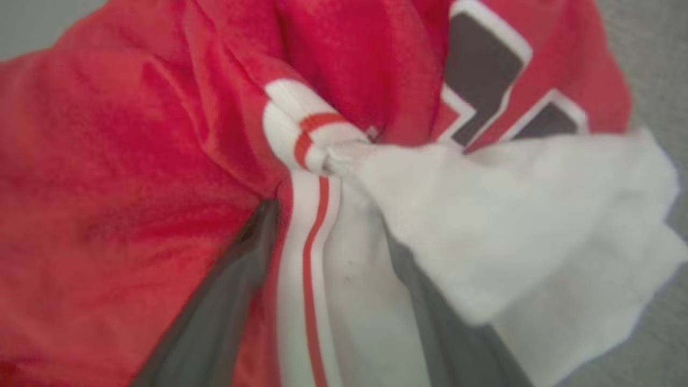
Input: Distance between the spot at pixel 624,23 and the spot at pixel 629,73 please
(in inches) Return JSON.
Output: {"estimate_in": 1.0}
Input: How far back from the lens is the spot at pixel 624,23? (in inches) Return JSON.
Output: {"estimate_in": 4.0}
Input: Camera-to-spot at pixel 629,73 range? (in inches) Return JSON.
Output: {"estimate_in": 3.9}
